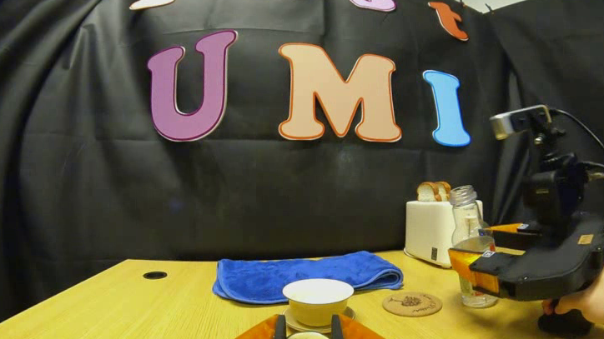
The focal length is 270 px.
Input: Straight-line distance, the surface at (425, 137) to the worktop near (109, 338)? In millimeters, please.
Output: About 860 millimetres apart.
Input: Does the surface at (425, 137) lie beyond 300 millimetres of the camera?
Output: yep
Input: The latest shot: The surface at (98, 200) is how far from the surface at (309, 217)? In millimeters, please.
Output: I'd say 580 millimetres.
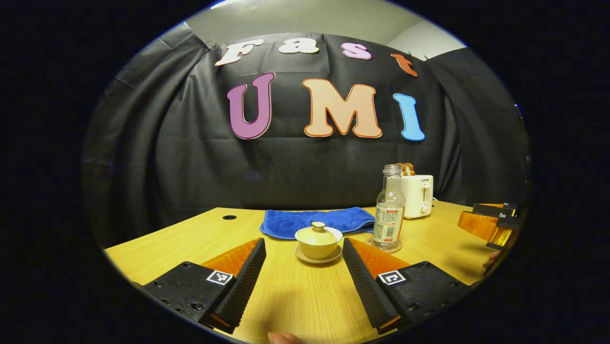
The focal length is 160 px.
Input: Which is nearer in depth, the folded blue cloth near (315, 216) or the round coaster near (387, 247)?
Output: That's the round coaster.
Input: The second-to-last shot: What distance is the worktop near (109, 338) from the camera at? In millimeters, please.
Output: 182 millimetres or so.
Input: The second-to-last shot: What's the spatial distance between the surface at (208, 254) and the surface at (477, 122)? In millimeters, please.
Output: Approximately 961 millimetres.
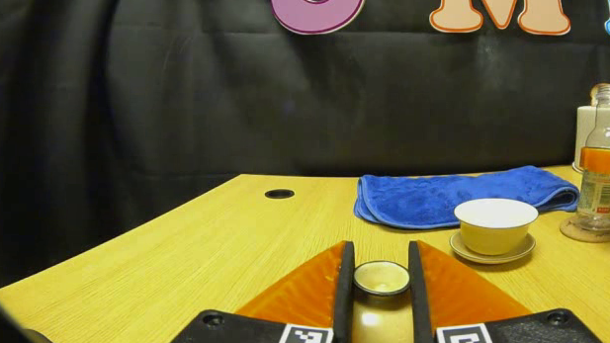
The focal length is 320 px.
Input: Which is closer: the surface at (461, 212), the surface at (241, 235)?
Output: The surface at (461, 212) is nearer.
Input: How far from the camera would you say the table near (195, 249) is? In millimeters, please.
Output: Its depth is about 341 millimetres.
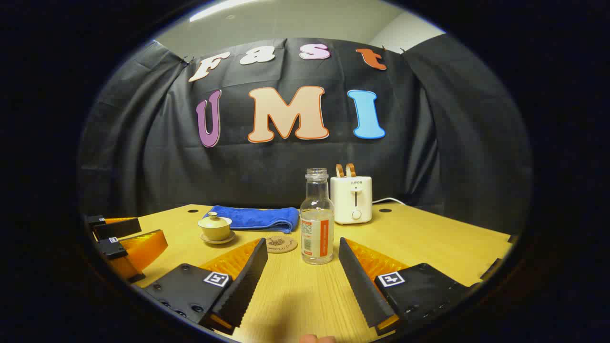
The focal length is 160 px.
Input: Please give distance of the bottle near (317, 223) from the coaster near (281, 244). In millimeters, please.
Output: Straight line: 179 millimetres.
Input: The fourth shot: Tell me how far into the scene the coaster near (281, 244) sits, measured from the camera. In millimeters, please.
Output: About 367 millimetres.
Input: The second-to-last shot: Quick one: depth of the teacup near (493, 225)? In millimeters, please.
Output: The depth is 254 millimetres.
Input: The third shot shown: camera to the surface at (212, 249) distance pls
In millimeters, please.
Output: Approximately 343 millimetres.
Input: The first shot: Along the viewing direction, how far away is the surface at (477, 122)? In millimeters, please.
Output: Somewhere near 766 millimetres.
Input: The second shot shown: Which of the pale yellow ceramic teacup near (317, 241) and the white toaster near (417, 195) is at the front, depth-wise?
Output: The closer one is the pale yellow ceramic teacup.
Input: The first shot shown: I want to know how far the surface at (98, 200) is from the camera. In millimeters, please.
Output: It's about 563 millimetres away.
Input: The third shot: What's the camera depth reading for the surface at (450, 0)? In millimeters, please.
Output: Roughly 485 millimetres.
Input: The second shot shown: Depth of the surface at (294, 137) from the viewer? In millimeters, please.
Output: Approximately 594 millimetres.
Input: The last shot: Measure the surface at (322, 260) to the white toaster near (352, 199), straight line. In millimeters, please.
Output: It comes to 267 millimetres.
